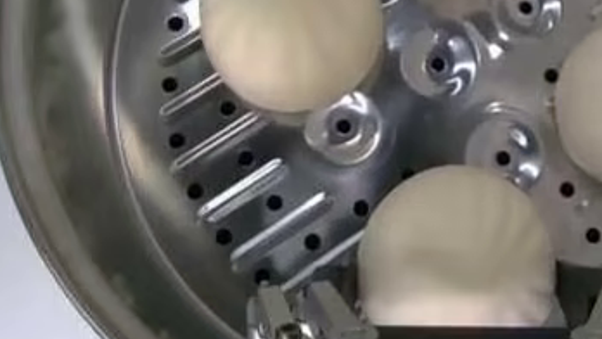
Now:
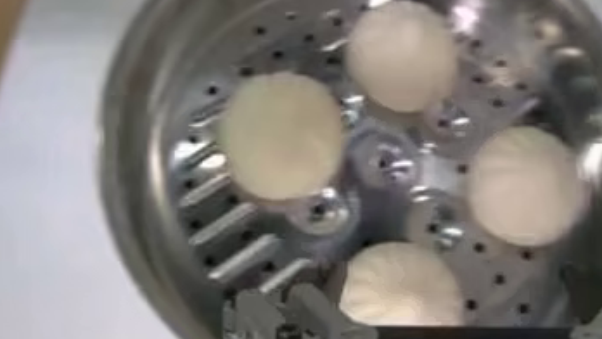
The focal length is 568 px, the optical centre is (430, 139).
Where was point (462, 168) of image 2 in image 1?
[550, 75]
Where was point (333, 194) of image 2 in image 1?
[364, 106]
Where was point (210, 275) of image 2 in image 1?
[195, 212]
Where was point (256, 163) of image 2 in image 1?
[252, 57]
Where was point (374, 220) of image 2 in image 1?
[421, 145]
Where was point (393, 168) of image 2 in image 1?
[452, 72]
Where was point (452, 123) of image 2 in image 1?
[539, 8]
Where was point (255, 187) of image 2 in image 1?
[251, 92]
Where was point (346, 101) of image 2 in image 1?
out of view
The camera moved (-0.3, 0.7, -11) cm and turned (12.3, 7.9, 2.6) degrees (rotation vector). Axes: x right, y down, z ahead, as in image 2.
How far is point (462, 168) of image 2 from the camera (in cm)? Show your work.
Same point in image 1: (550, 75)
Lens distortion: small
Without the rotation = (550, 75) rotated by (-12.3, -7.9, -2.6) degrees = (469, 194)
Shift in y = 194 − 168 = 26 px
Pixels from centre = 194 − 139 = 55 px
Depth = (focal length × move down − pixels from centre × move ahead) ÷ shift = (568 × 0.7 − 55 × (-11)) ÷ 26 = (397.6 − (-605)) ÷ 26 = 1002.6 ÷ 26 = 38.6 cm
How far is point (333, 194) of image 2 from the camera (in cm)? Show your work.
Same point in image 1: (364, 106)
Lens distortion: small
Without the rotation = (364, 106) rotated by (-12.3, -7.9, -2.6) degrees = (283, 235)
Shift in x = 283 − 333 = -50 px
Pixels from centre = 283 − 430 = -147 px
Depth = (focal length × move right − pixels from centre × move ahead) ÷ shift = (568 × (-0.3) − (-147) × (-11)) ÷ (-50) = (-170.4 − 1617) ÷ (-50) = -1787.4 ÷ (-50) = 35.7 cm
